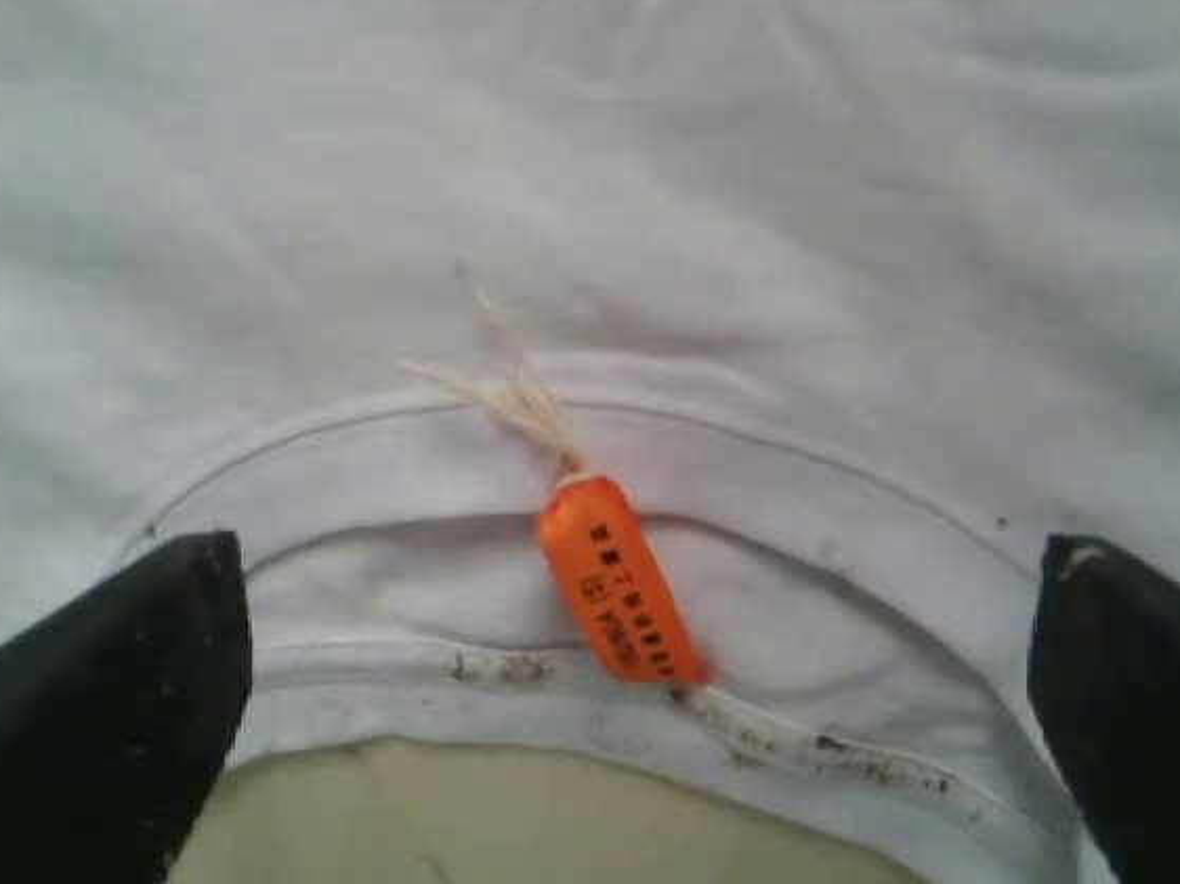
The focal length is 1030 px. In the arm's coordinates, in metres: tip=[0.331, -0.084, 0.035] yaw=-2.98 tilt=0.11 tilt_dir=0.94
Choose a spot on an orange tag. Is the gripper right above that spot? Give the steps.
Orange tag: pixel (624, 580)
Where the gripper would land: (670, 413)
Gap right in the picture ≈ -0.007 m
Gap up in the picture ≈ -0.021 m
Picture right, in the arm's axes = (cos(yaw), sin(yaw)) = (cos(-2.98), sin(-2.98)) = (-0.987, -0.161)
Picture up, in the arm's axes = (-sin(yaw), cos(yaw)) = (0.161, -0.987)
Move = gap right × picture right + gap up × picture up = -0.007 × (-0.987, -0.161) + (-0.021) × (0.161, -0.987) = (0.004, 0.022) m
New position = tip + move = (0.331, -0.084) + (0.004, 0.022) = (0.335, -0.062) m
Distance to move = √(0.004² + 0.022²) = 0.022 m
Lined up (within 0.02 m)? 0.022 ≥ 0.02, so no
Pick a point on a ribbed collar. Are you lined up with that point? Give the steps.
Ribbed collar: pixel (389, 469)
Where the gripper would land: (670, 413)
Gap right in the picture ≈ -0.046 m
Gap up in the picture ≈ -0.013 m
Picture right, in the arm's axes = (cos(yaw), sin(yaw)) = (cos(-2.98), sin(-2.98)) = (-0.987, -0.161)
Picture up, in the arm's axes = (-sin(yaw), cos(yaw)) = (0.161, -0.987)
Move = gap right × picture right + gap up × picture up = -0.046 × (-0.987, -0.161) + (-0.013) × (0.161, -0.987) = (0.043, 0.020) m
New position = tip + move = (0.331, -0.084) + (0.043, 0.020) = (0.374, -0.064) m
Distance to move = √(0.043² + 0.020²) = 0.047 m
Lined up (within 0.02 m)? 0.047 ≥ 0.02, so no
